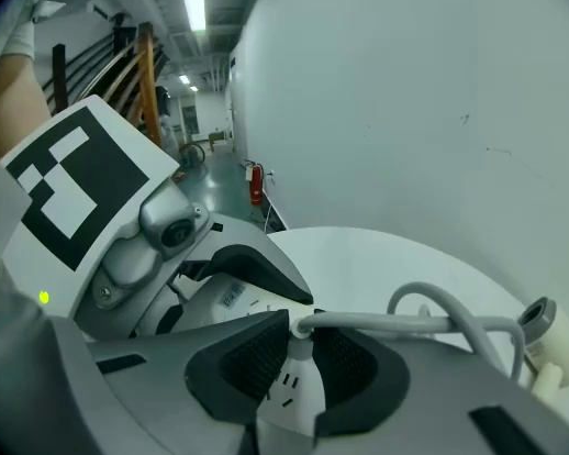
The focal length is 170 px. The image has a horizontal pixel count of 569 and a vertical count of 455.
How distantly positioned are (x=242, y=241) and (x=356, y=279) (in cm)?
14.6

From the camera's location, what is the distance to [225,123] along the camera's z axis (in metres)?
3.748

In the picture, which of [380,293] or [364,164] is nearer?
[380,293]

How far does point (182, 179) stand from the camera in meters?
2.409

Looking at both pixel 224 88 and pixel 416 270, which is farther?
pixel 224 88

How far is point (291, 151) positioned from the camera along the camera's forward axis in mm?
898

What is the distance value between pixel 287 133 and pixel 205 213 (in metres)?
0.970

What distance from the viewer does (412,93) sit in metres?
0.235

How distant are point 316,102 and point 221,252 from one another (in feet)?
2.350

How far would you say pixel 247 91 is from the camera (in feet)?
5.185

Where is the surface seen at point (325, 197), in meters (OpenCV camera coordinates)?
(0.173, -0.128, 0.677)

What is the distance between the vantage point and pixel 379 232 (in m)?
0.248

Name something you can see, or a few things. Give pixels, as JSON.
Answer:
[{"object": "grey cable", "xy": [433, 323]}]

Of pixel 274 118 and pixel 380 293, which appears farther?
pixel 274 118

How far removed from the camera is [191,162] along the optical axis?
2794 mm

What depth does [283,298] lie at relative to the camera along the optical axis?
140mm

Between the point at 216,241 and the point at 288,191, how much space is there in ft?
3.299

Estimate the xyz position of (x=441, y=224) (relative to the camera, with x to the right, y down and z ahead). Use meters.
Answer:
(0.323, -0.005, 0.257)
